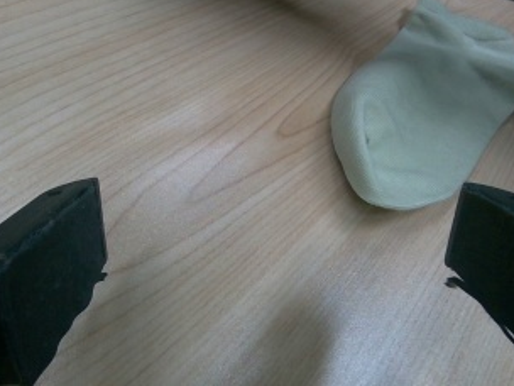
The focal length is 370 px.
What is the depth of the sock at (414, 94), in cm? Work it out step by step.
Physical span ≈ 7.1 cm
Endpoints: (378, 57), (477, 159)
Span in the image = sqrt((477 - 378)^2 + (159 - 57)^2) = 142 px
Distance from the camera = focal length * physical span / span in the image = 370 * 7.1 / 142 = 18.5 cm
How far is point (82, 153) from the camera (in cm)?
12.6
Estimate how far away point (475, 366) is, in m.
0.118
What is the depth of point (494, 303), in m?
0.075
